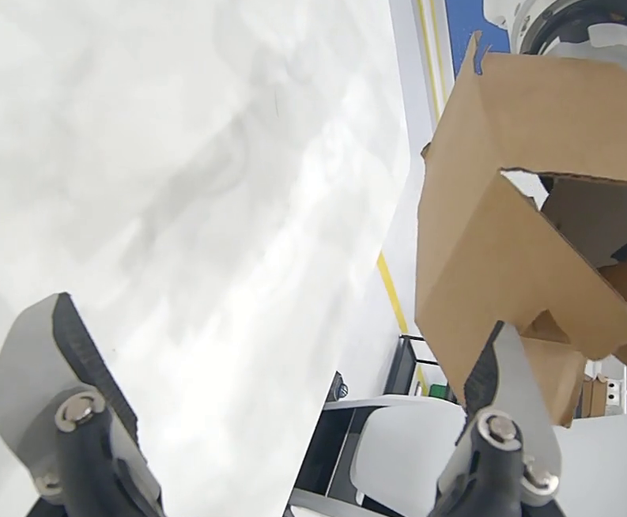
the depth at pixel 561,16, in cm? From the lens, pixel 561,16 is about 22.8 cm away.
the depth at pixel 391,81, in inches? In camera coordinates, pixel 391,81 has a depth of 24.0 in.
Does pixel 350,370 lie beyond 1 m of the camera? yes
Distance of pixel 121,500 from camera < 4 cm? no
